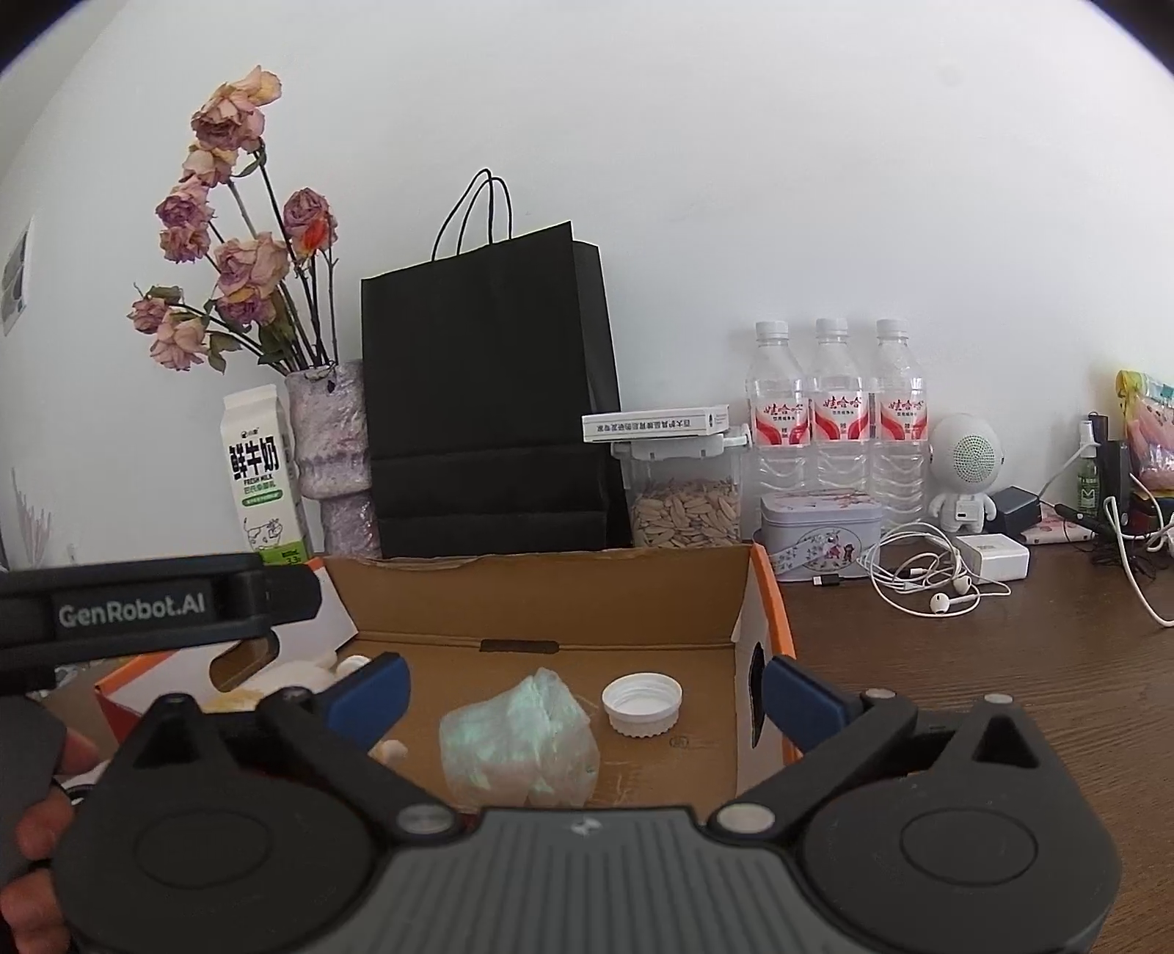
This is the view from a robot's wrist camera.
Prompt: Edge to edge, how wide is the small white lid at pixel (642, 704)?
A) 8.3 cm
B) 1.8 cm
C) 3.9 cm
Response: C

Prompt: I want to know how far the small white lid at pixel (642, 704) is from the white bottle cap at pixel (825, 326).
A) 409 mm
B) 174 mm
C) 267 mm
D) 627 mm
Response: A

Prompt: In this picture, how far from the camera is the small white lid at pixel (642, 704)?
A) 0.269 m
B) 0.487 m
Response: A

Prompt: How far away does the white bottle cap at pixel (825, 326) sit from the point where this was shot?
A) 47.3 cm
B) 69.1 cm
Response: A

